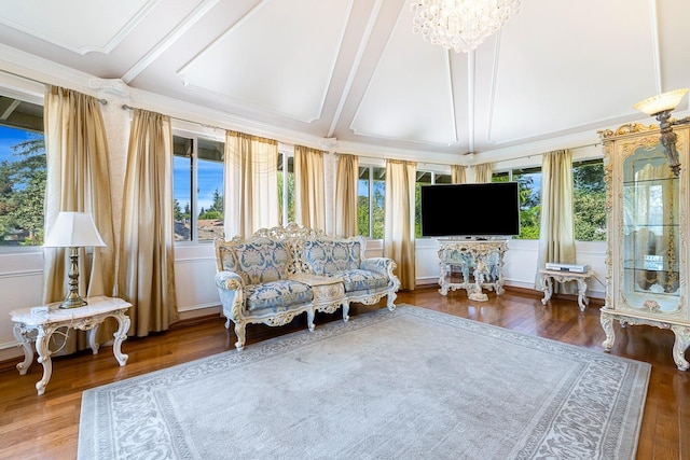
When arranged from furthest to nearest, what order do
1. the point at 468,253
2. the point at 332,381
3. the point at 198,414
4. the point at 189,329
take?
the point at 468,253 > the point at 189,329 > the point at 332,381 > the point at 198,414

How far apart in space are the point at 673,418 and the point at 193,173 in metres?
4.79

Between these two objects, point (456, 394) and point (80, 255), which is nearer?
point (456, 394)

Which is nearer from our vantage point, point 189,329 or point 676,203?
point 676,203

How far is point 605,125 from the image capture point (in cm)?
436

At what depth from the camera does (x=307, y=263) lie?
13.1ft

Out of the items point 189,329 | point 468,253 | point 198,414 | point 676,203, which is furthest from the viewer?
point 468,253

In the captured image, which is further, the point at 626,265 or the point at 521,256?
the point at 521,256

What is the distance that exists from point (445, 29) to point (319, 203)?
115 inches

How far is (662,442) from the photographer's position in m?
1.61

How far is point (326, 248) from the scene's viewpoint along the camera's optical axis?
4.12 meters

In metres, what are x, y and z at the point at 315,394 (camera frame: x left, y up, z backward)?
(0.21, -1.14, -2.05)

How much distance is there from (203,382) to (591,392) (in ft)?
9.19

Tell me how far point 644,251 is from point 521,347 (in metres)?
1.49

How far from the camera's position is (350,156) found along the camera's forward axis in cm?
511

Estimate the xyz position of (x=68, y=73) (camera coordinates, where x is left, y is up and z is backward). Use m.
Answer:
(2.59, 1.46, -2.77)

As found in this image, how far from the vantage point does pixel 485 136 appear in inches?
203

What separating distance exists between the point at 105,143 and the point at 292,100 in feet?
6.99

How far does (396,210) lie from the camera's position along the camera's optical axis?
5441 millimetres

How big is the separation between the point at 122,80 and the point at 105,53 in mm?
370

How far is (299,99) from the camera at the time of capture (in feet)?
12.9

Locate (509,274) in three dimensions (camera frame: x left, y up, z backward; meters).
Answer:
(-3.09, -0.83, -5.57)

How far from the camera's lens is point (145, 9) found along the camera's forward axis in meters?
2.42
